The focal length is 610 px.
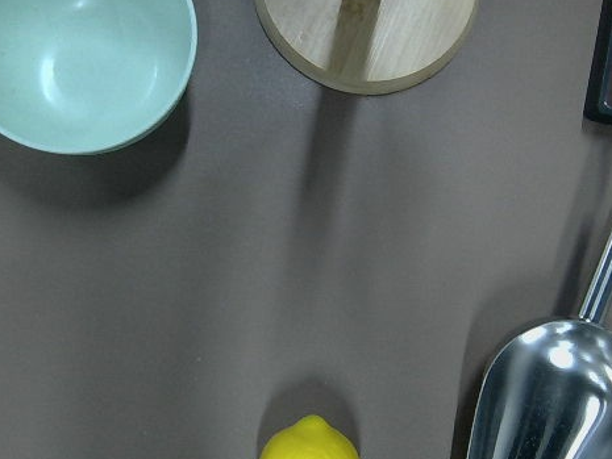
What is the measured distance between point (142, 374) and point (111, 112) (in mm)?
165

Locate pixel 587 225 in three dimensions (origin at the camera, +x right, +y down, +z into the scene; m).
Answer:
(0.187, -0.003, 0.405)

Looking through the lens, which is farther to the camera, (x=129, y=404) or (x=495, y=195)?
(x=495, y=195)

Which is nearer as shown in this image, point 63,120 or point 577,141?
point 63,120

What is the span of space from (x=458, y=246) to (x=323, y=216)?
0.298ft

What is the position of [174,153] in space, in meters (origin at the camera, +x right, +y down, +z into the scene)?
(-0.084, -0.049, 0.391)

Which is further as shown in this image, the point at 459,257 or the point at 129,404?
the point at 459,257

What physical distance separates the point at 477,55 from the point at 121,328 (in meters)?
0.292

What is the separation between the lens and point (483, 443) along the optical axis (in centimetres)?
36.5

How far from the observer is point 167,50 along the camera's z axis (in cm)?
37.7

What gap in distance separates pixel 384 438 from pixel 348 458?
57 mm

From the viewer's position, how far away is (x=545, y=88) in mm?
414

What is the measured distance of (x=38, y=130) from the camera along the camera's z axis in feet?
1.173

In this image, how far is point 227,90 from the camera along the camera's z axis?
39.8 cm

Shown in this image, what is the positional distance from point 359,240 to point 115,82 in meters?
0.185

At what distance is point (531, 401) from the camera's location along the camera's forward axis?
0.364 meters

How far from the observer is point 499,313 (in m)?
0.394

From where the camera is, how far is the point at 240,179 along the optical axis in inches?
15.42

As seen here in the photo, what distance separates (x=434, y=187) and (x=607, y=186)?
0.117 metres

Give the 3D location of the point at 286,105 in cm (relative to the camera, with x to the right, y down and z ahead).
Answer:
(-1.3, -8.0, 40.0)

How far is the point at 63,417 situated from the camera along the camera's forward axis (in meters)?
0.366
